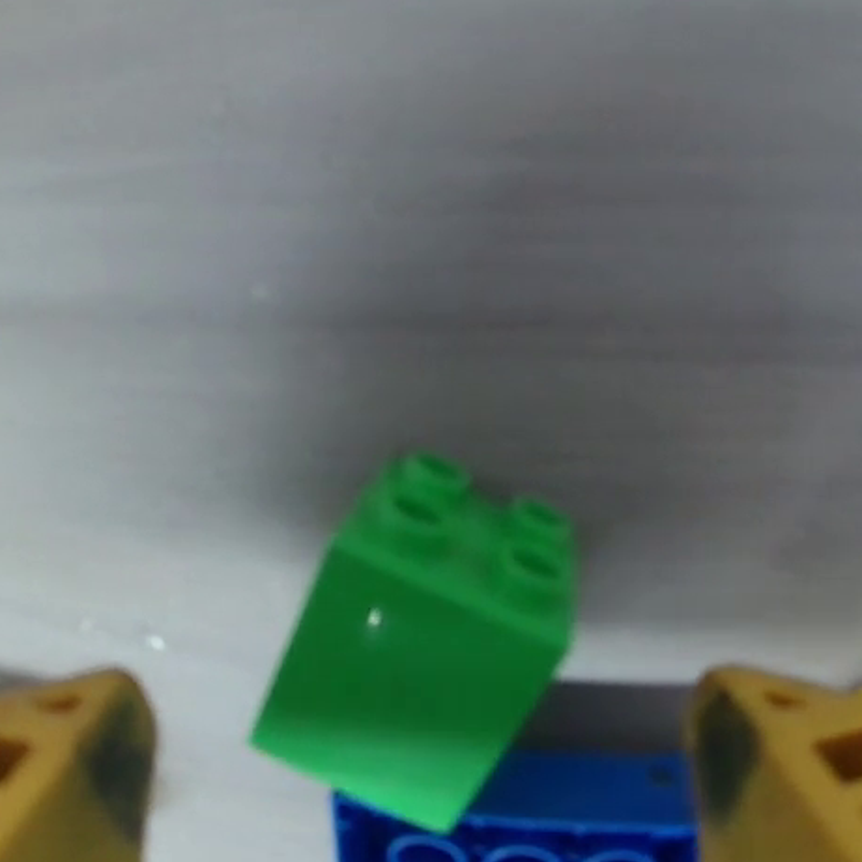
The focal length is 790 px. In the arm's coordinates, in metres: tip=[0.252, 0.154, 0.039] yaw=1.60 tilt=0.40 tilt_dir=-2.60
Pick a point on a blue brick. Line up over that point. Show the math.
Blue brick: at (530, 847)
Spot straight below the gripper: (447, 717)
Offset right in the picture ≈ 0.012 m
Offset up in the picture ≈ -0.034 m
Picture right, in the arm's axes = (cos(yaw), sin(yaw)) = (cos(1.60), sin(1.60)) = (-0.029, 1.000)
Picture up, in the arm's axes = (-sin(yaw), cos(yaw)) = (-1.000, -0.029)
Move = offset right × picture right + offset up × picture up = 0.012 × (-0.029, 1.000) + (-0.034) × (-1.000, -0.029) = (0.034, 0.013) m
New position = tip + move = (0.252, 0.154) + (0.034, 0.013) = (0.286, 0.167) m
Length of the move = √(0.034² + 0.013²) = 0.036 m
Lined up before moving (within 0.02 m)? 0.036 ≥ 0.02, so no
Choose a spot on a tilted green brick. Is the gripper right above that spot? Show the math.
Tilted green brick: at (427, 632)
Spot straight below the gripper: (447, 717)
Offset right in the picture ≈ -0.002 m
Offset up in the picture ≈ 0.014 m
Picture right, in the arm's axes = (cos(yaw), sin(yaw)) = (cos(1.60), sin(1.60)) = (-0.029, 1.000)
Picture up, in the arm's axes = (-sin(yaw), cos(yaw)) = (-1.000, -0.029)
Move = offset right × picture right + offset up × picture up = -0.002 × (-0.029, 1.000) + 0.014 × (-1.000, -0.029) = (-0.014, -0.002) m
New position = tip + move = (0.252, 0.154) + (-0.014, -0.002) = (0.238, 0.152) m
Length of the move = √((-0.014)² + (-0.002)²) = 0.014 m
Lined up (within 0.02 m)? 0.014 < 0.02, so yes
